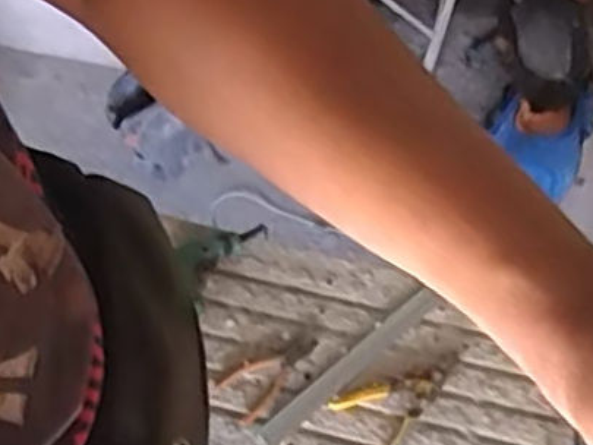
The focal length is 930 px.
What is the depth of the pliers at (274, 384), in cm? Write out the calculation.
Edge pixels: (213, 390), (317, 341)
True span parallel to the image plane ≈ 19.2 cm
Apparent span = √((317 - 213)² + (390 - 341)²) = 115 px
Depth = focal length × true span / apparent span = 930 × 19.2 / 115 = 155.3 cm
